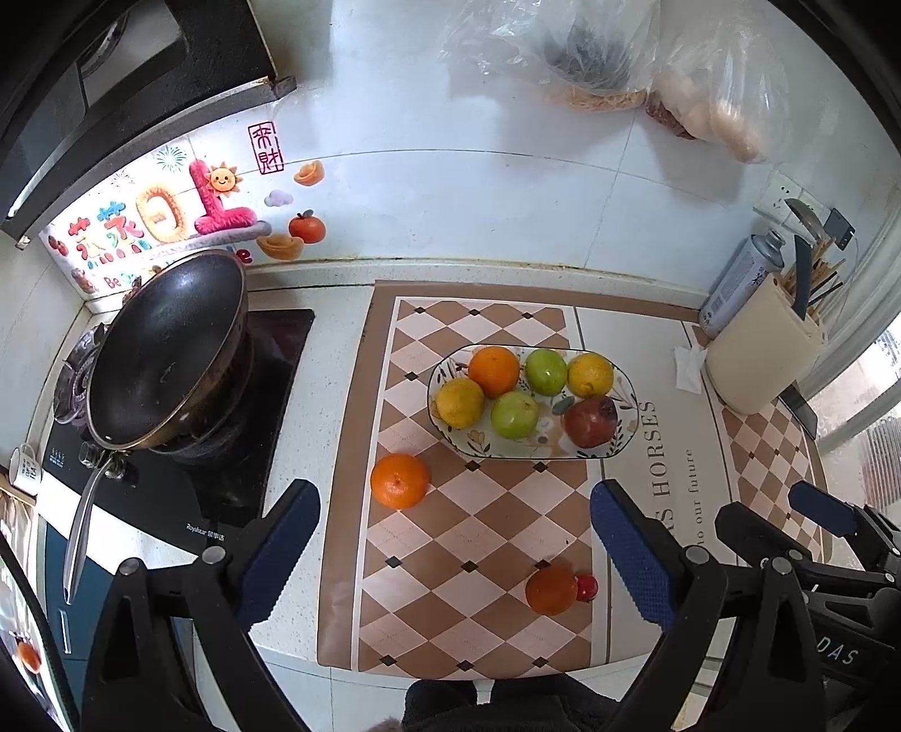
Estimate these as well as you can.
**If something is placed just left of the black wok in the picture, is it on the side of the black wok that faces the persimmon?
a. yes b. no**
b

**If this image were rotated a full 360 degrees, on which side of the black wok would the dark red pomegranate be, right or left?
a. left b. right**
b

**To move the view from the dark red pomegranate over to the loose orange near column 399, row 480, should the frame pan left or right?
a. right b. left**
b

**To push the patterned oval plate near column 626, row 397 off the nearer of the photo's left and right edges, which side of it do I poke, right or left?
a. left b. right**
a

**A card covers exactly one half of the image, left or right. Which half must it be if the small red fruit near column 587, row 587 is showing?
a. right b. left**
b

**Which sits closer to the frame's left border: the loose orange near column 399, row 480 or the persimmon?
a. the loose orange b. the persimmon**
a

